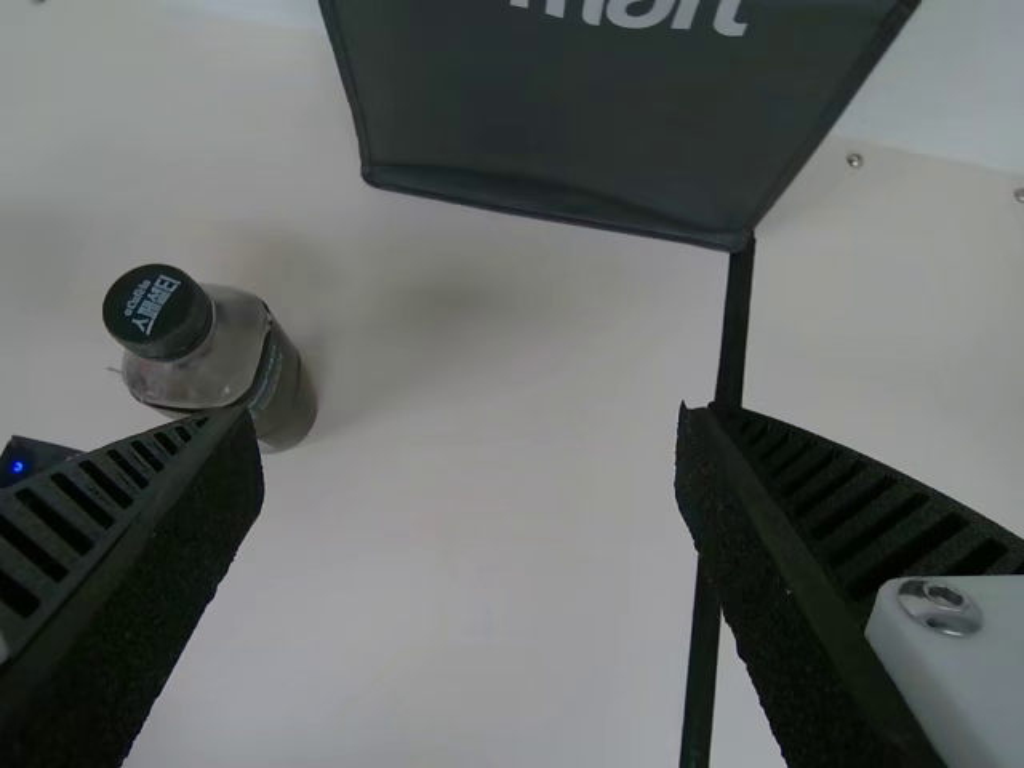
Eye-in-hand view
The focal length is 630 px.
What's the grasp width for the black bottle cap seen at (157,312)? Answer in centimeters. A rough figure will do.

4 centimeters.

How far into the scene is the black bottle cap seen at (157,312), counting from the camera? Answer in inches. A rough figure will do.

10 inches.

